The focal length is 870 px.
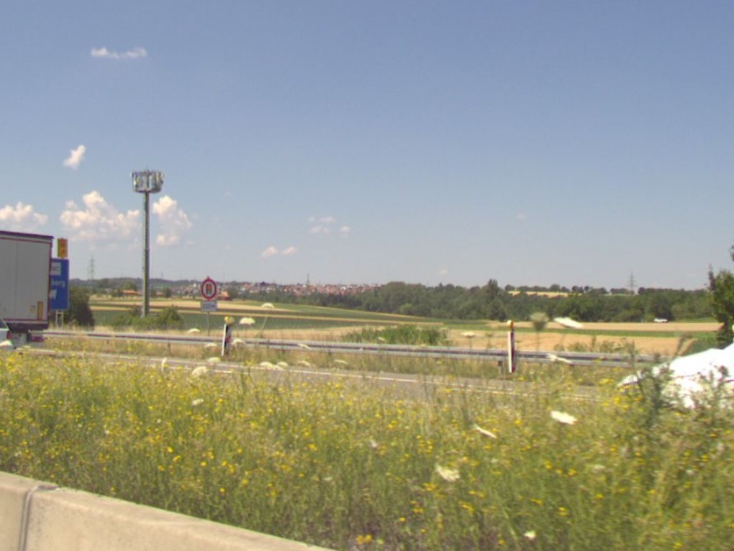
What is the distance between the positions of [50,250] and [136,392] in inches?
458

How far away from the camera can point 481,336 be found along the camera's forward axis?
4224mm

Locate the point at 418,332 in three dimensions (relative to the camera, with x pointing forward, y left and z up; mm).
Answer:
(29751, -1654, -1862)

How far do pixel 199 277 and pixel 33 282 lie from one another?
6457mm

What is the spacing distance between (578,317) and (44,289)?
85.3 feet

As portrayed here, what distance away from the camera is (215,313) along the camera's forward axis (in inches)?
1230

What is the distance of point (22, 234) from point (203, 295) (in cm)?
730

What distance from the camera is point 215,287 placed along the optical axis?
31.0 metres

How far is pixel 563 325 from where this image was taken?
2.43m

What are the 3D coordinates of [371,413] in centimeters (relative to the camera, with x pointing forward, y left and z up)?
(1340, -3, -205)

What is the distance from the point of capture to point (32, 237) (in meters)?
25.5

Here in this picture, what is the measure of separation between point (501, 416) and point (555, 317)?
11.5 meters

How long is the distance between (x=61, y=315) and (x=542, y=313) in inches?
1022

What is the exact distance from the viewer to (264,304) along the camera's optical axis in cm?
473

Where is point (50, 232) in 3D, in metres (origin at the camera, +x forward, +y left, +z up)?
(26.16, 9.82, 1.30)

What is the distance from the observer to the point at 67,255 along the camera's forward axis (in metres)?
26.9

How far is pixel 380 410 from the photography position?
1401 cm

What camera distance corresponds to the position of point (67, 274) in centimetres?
2684
